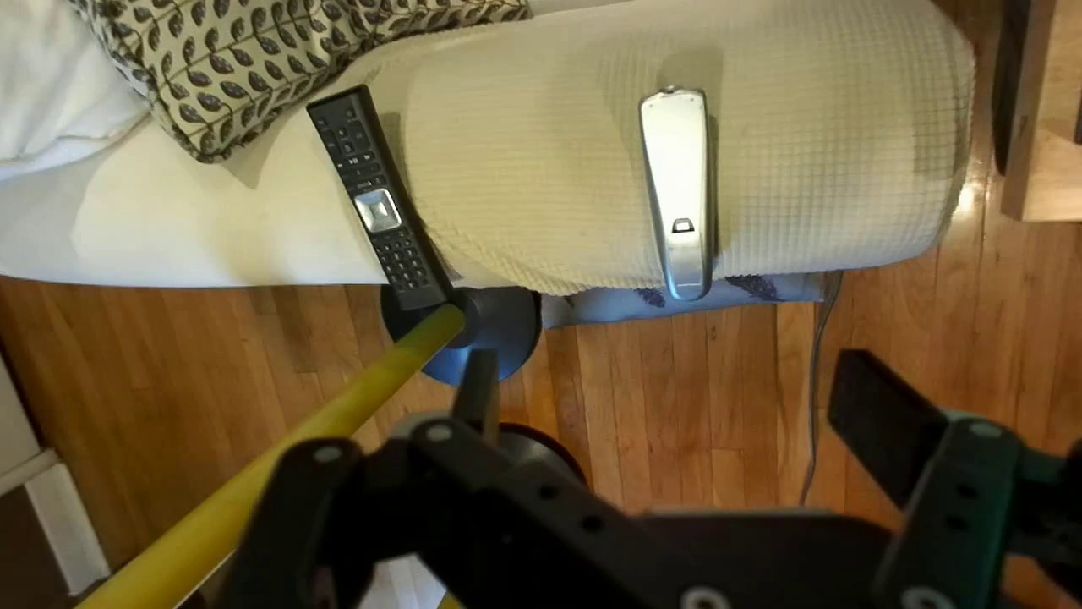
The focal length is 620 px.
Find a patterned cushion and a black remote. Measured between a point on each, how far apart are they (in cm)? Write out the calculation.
Patterned cushion: at (223, 60), depth ≈ 50.0 cm
Black remote: at (343, 115), depth ≈ 47.6 cm
Offset in the image plane ≈ 11.6 cm
Depth offset = 50.0 - 47.6 = 2.4 cm
Total distance = √(offset in the image plane² + depth offset²) = √(11.6² + 2.4²) = 11.8 cm
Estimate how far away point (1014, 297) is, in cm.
100.0
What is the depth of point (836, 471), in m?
1.19
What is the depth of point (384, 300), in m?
1.28
